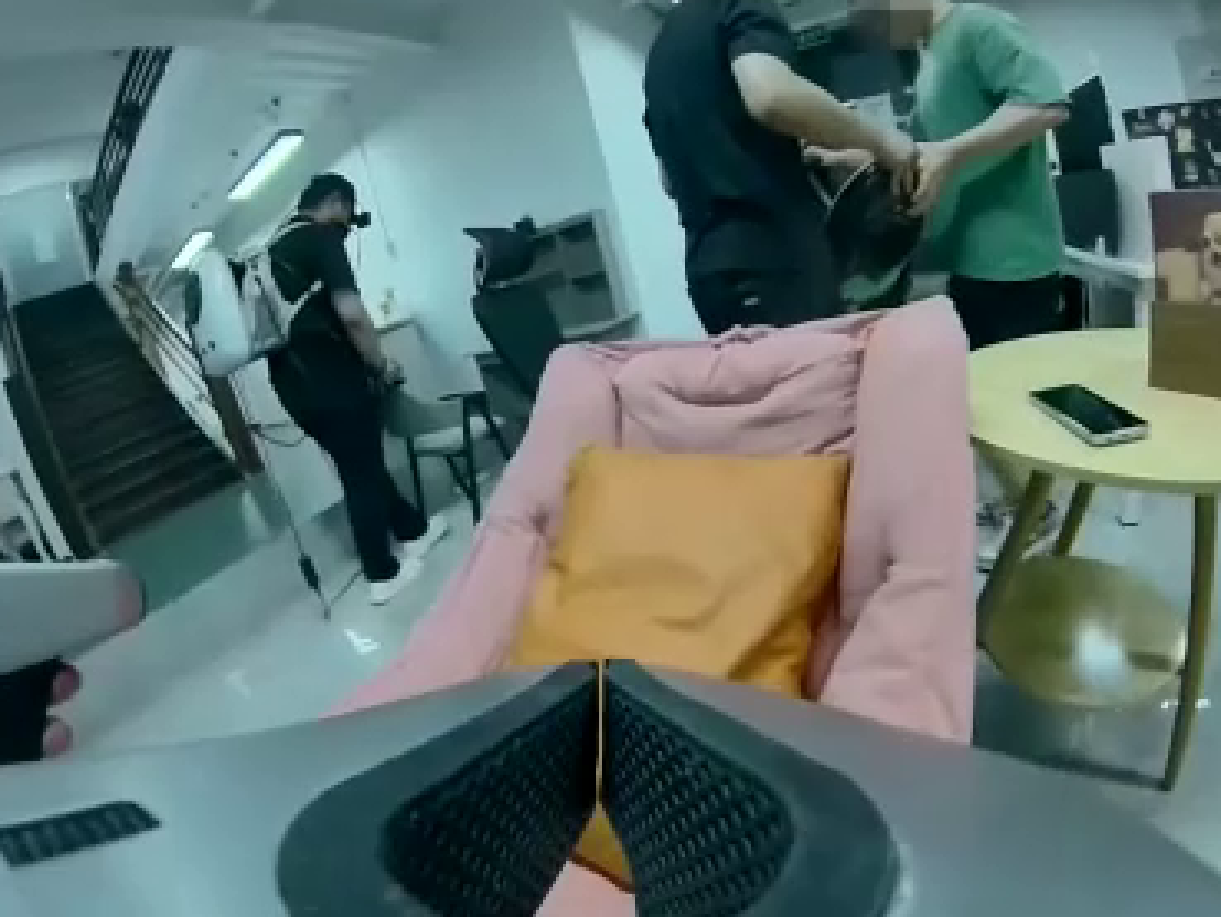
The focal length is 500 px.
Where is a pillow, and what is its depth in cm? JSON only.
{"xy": [693, 551], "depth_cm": 54.6}
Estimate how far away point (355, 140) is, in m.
3.221
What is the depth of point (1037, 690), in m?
0.550
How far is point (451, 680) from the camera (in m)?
0.543
